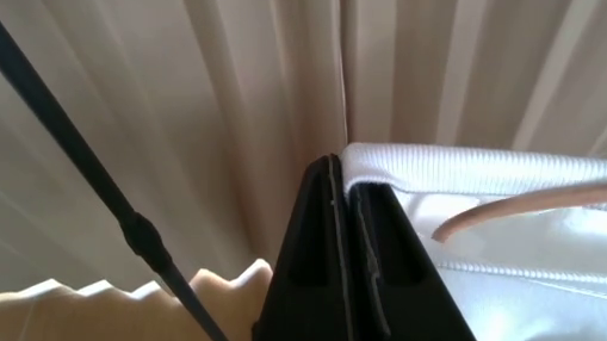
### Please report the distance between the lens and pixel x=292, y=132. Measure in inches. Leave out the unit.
33

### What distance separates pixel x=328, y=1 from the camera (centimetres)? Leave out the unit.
63

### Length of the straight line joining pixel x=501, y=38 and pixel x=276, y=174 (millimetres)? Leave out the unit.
541

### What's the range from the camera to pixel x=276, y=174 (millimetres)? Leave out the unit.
923

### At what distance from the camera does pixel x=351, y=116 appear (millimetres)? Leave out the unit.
825

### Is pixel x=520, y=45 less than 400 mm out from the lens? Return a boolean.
false

